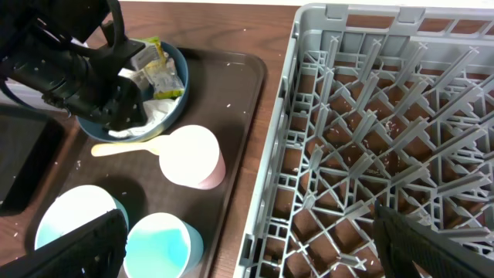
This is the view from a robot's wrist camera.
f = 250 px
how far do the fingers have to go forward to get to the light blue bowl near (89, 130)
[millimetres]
about 278 mm

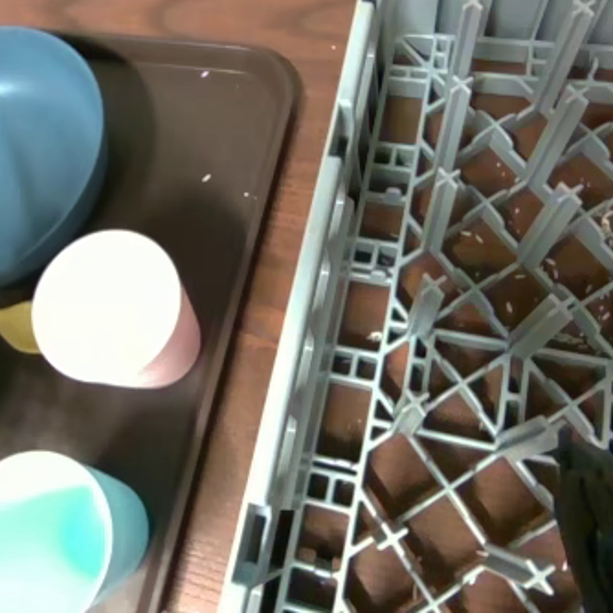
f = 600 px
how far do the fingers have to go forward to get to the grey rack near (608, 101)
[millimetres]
about 302 mm

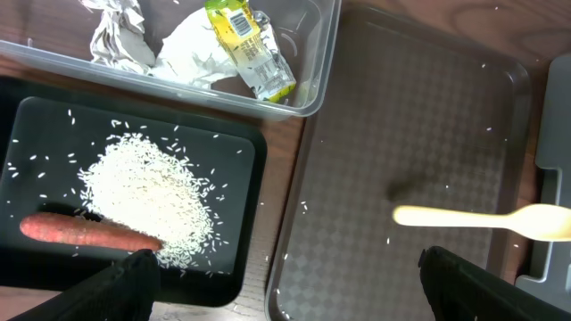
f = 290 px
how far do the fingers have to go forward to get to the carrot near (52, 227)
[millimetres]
about 152 mm

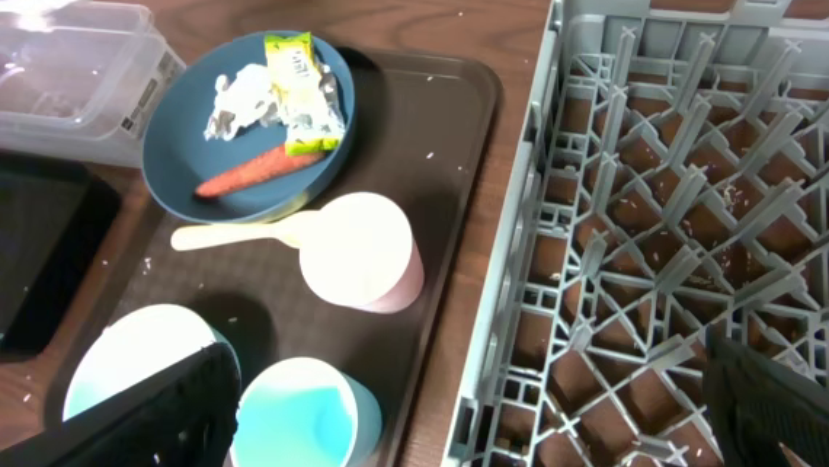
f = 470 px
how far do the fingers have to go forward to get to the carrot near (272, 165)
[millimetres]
about 320 mm

